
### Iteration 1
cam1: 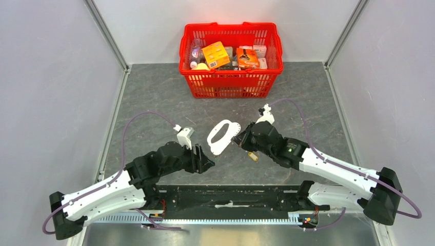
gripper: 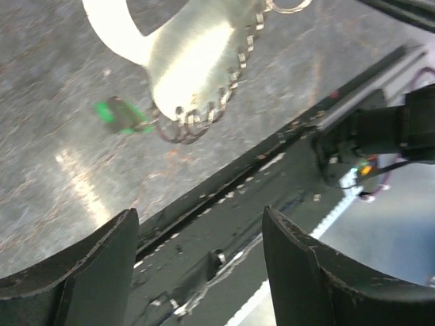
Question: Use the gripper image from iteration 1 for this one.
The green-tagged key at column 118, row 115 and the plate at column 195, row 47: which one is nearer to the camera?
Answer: The plate

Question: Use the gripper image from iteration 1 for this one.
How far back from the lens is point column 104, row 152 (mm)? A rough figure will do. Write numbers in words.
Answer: Two hundred seventy-one millimetres


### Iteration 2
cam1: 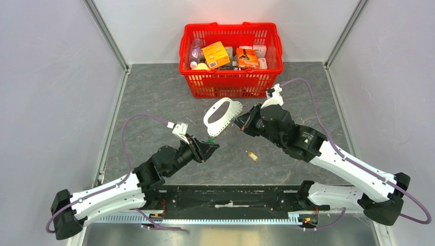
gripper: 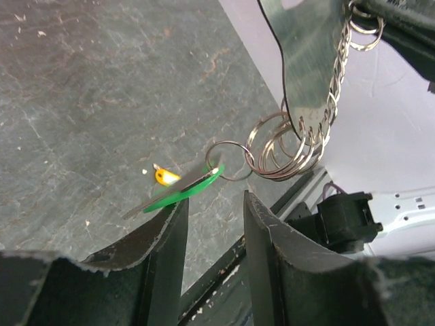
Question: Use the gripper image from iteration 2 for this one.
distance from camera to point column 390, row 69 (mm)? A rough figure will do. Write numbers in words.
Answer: Six hundred twenty-six millimetres

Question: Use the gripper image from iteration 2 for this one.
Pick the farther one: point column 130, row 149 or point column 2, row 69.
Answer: Point column 130, row 149

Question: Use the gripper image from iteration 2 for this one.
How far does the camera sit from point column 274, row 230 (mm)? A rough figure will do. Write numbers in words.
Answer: Ninety-five millimetres

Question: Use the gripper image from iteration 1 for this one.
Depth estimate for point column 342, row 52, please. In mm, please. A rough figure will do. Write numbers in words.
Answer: Four hundred ninety-two millimetres

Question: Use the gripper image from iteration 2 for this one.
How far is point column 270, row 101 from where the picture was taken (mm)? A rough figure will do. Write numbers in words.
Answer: Seven hundred twelve millimetres

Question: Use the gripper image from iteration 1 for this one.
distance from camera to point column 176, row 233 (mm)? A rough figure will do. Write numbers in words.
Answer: Three hundred twelve millimetres

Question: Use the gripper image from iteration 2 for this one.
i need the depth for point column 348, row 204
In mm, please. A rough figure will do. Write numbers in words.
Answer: Four hundred thirty-seven millimetres

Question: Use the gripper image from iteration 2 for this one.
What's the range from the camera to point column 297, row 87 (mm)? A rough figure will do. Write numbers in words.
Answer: Eighty-eight millimetres

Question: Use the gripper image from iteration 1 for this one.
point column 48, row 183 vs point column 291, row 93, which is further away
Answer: Point column 291, row 93

